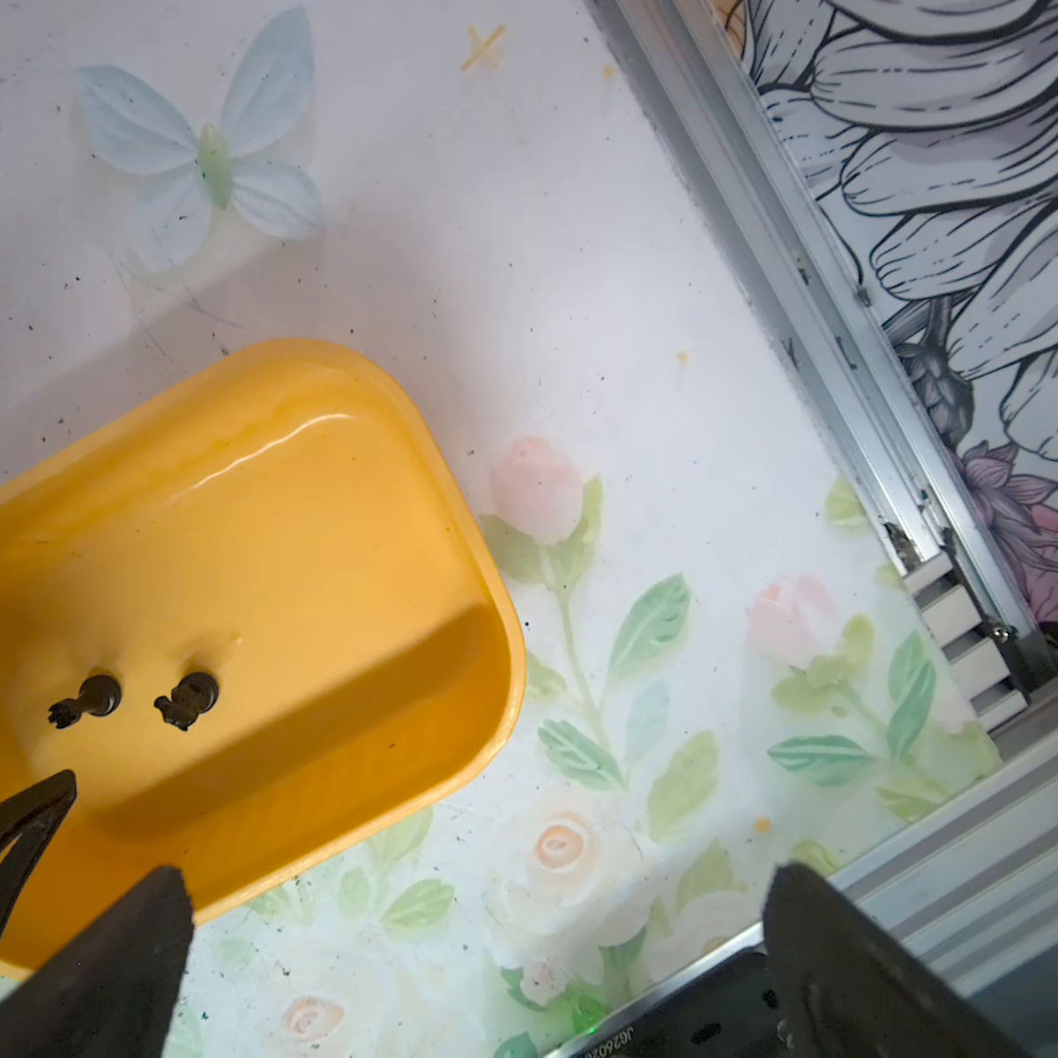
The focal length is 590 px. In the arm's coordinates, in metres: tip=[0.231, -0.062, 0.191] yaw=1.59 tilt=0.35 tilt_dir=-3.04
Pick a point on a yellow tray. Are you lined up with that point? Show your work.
Yellow tray: at (290, 512)
Where the gripper would land: (483, 629)
Offset right in the image ≈ -0.087 m
Offset up in the image ≈ 0.049 m
Image right, in the arm's axes = (cos(yaw), sin(yaw)) = (cos(1.59), sin(1.59)) = (-0.019, 1.000)
Image up, in the arm's axes = (-sin(yaw), cos(yaw)) = (-1.000, -0.019)
Move = offset right × image right + offset up × image up = -0.087 × (-0.019, 1.000) + 0.049 × (-1.000, -0.019) = (-0.047, -0.088) m
Goal = tip + move = (0.231, -0.062) + (-0.047, -0.088) = (0.184, -0.150) m
Distance to move = √((-0.047)² + (-0.088)²) = 0.100 m
Lined up (within 0.02 m)? 0.100 ≥ 0.02, so no
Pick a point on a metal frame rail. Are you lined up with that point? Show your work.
Metal frame rail: at (839, 367)
Where the gripper would land: (483, 629)
Offset right in the image ≈ 0.166 m
Offset up in the image ≈ 0.111 m
Image right, in the arm's axes = (cos(yaw), sin(yaw)) = (cos(1.59), sin(1.59)) = (-0.019, 1.000)
Image up, in the arm's axes = (-sin(yaw), cos(yaw)) = (-1.000, -0.019)
Move = offset right × image right + offset up × image up = 0.166 × (-0.019, 1.000) + 0.111 × (-1.000, -0.019) = (-0.114, 0.164) m
Goal = tip + move = (0.231, -0.062) + (-0.114, 0.164) = (0.117, 0.102) m
Distance to move = √((-0.114)² + 0.164²) = 0.200 m
Lined up (within 0.02 m)? 0.200 ≥ 0.02, so no
